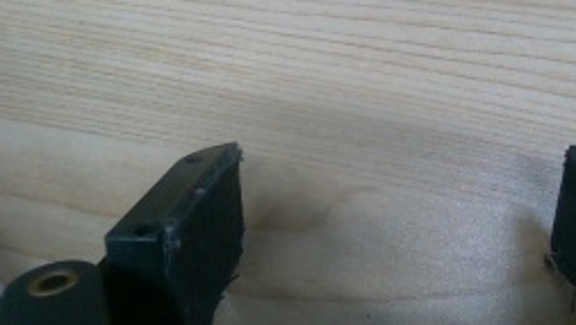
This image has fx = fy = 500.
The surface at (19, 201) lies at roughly 4.7 inches from the camera.
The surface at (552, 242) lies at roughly 3.8 inches from the camera.
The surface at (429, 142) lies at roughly 4.5 inches from the camera.
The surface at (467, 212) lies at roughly 4.1 inches from the camera.
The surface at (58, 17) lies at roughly 5.8 inches from the camera.
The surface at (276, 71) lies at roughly 5.1 inches from the camera.
